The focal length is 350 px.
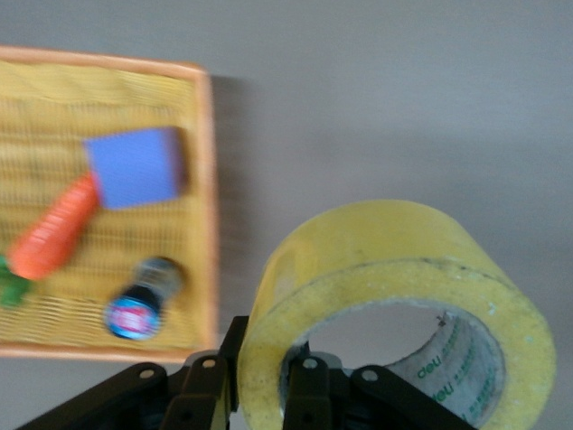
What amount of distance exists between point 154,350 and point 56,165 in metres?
0.212

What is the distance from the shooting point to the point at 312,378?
10.8 cm

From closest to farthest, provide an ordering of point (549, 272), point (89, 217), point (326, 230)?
point (326, 230), point (89, 217), point (549, 272)

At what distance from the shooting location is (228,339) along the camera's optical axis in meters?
0.139

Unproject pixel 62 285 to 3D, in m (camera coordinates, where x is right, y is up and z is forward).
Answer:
(-0.250, -0.079, 0.390)

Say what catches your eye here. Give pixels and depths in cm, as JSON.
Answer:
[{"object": "small dark bottle", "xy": [143, 301], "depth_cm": 30.7}, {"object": "blue block", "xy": [134, 167], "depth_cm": 29.4}, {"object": "tape", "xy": [396, 260], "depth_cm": 10.2}, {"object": "yellow tray", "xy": [51, 88], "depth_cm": 31.4}]

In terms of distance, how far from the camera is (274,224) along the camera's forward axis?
38.4cm

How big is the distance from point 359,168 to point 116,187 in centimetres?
23.5

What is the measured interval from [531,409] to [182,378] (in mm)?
122

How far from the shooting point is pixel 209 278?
32.3 centimetres

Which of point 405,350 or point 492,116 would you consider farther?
point 405,350

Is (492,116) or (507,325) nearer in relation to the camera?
(507,325)

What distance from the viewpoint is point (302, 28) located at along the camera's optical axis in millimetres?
331

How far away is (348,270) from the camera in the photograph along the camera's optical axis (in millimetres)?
103

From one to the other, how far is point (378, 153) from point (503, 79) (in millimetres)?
145

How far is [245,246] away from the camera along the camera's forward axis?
0.389 metres

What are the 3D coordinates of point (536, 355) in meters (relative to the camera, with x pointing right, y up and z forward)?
(0.081, -0.046, 0.111)

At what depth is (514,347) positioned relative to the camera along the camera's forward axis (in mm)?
110
